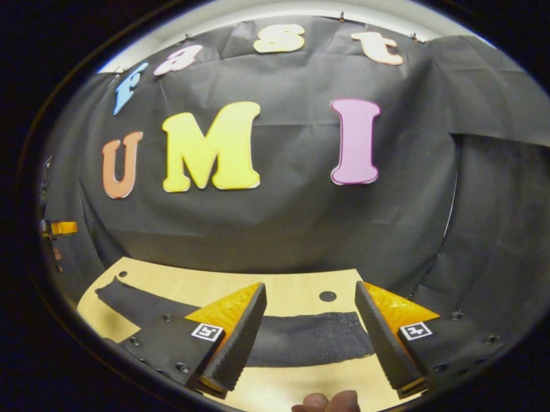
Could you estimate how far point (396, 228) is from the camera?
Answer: 55.7 centimeters from the camera.
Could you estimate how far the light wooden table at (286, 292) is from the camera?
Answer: 52.2 centimeters from the camera.
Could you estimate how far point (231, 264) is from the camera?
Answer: 64.4 centimeters from the camera.
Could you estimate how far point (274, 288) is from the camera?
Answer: 54.6 centimeters from the camera.
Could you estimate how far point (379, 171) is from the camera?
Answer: 51.7 centimeters from the camera.
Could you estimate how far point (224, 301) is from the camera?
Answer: 10.7 centimeters from the camera.
